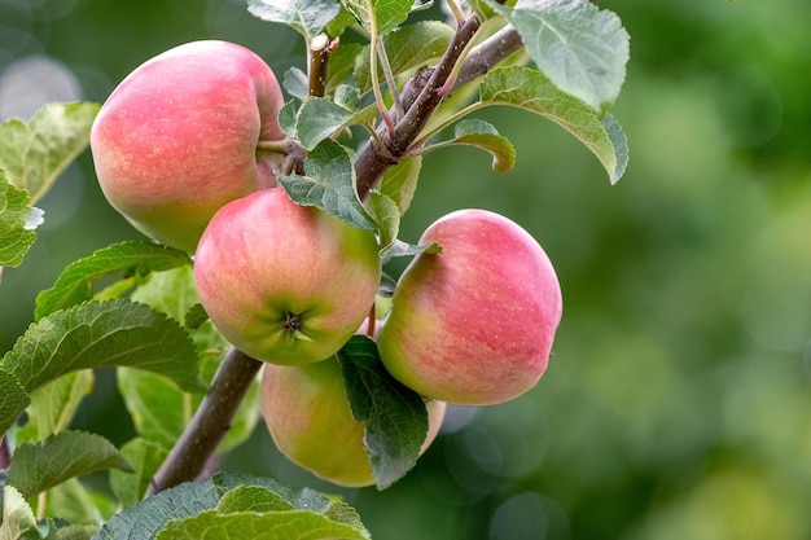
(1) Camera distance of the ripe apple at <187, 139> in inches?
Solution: 22.5 in
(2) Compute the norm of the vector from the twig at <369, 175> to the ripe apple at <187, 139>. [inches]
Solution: 2.6 in
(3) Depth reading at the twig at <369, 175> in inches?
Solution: 22.8 in
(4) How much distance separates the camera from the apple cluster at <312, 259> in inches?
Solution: 21.5 in
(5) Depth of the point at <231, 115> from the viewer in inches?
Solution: 22.9 in
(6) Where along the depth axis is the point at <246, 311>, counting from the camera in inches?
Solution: 21.8 in
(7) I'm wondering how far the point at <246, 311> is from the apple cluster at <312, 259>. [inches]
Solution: 1.2 in
